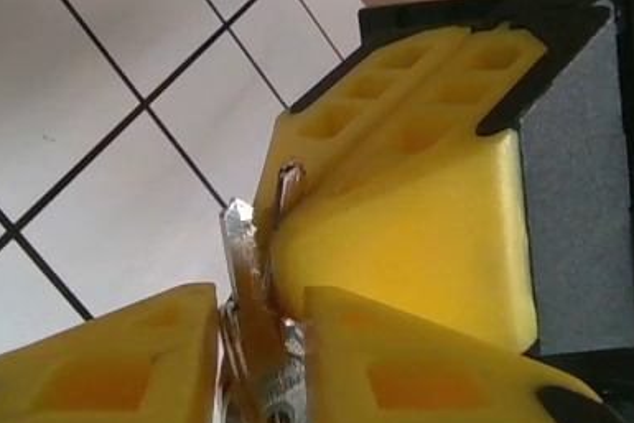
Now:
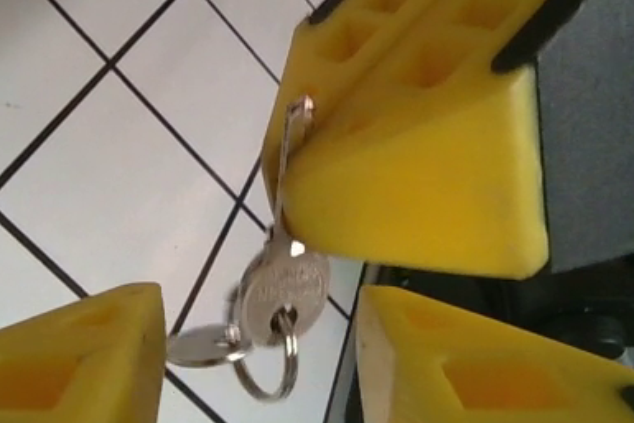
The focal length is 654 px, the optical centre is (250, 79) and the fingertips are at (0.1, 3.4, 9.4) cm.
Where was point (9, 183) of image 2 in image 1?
[39, 216]
